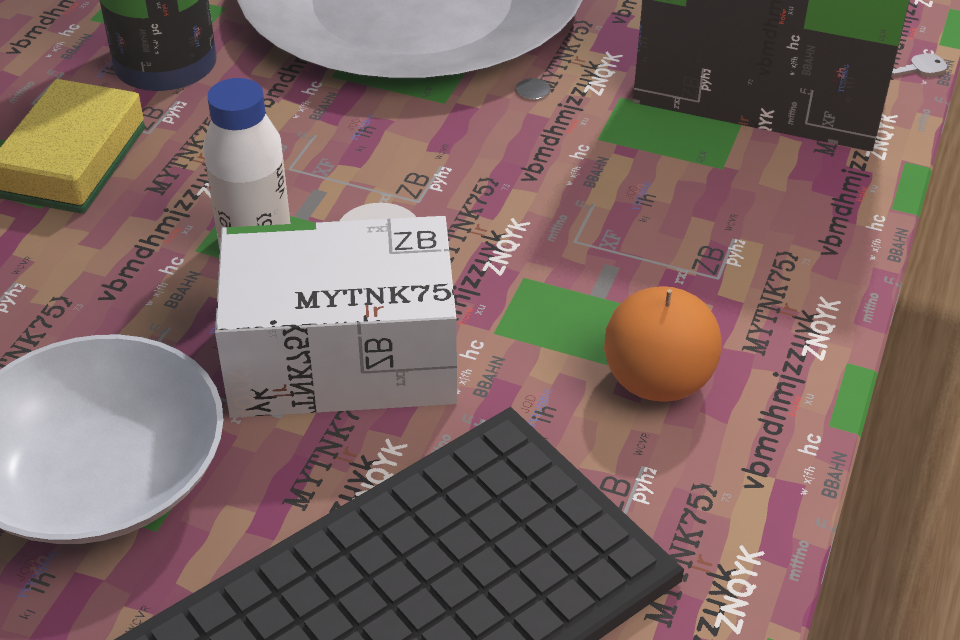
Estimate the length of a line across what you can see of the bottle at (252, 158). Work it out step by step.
True size ≈ 4.2 cm
Edge pixels: (206, 166), (282, 154)
Size in the image = sqrt((282 - 206)^2 + (166 - 154)^2) = 77 px
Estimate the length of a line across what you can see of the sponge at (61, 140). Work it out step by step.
True size ≈ 6.4 cm
Edge pixels: (26, 115), (111, 175)
Size in the image = sqrt((111 - 26)^2 + (175 - 115)^2) = 104 px
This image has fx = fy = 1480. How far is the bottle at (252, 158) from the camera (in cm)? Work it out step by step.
Distance = focal length * true size / size in the image = 1480 * 4.2 / 77 = 80.7 cm
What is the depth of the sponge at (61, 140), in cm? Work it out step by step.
Distance = focal length * true size / size in the image = 1480 * 6.4 / 104 = 91.1 cm
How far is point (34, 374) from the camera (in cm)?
76.6
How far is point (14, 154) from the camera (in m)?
0.89
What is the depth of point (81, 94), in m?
0.93
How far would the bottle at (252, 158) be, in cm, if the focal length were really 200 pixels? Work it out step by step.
Distance = focal length * true size / size in the image = 200 * 4.2 / 77 = 10.9 cm
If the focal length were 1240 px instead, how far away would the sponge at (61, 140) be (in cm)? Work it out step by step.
Distance = focal length * true size / size in the image = 1240 * 6.4 / 104 = 76.3 cm
